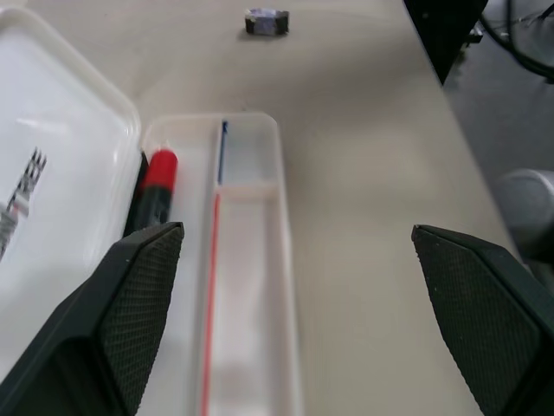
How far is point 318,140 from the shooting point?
9.26 inches

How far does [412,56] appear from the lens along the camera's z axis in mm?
297

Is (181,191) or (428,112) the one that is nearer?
(181,191)

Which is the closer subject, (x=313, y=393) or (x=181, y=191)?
(x=313, y=393)

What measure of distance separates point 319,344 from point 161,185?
0.119 meters

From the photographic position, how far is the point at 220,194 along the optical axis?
0.198m

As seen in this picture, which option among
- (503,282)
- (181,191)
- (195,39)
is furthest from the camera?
(195,39)

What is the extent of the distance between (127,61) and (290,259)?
241 mm

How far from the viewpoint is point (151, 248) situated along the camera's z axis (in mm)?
78

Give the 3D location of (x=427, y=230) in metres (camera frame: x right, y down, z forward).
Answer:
(0.043, 0.006, 0.097)

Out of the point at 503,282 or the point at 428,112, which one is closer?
the point at 503,282

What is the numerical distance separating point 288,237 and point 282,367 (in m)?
0.065

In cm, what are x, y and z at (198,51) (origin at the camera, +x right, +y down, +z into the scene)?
(-6.9, -14.1, 30.5)

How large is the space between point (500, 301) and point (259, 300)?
0.116 m

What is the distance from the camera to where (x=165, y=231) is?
3.65 inches

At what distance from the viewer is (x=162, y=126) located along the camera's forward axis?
0.767 feet

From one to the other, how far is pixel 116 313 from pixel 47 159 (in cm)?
13.1

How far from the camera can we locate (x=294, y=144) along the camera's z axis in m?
0.233

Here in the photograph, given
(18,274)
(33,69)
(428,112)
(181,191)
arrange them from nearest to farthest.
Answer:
(18,274)
(33,69)
(181,191)
(428,112)

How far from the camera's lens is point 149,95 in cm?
26.7

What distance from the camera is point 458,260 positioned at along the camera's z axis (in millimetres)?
79

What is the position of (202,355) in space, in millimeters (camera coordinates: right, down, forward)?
(-33, 65, 150)

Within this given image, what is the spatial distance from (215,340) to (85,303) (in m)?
0.104
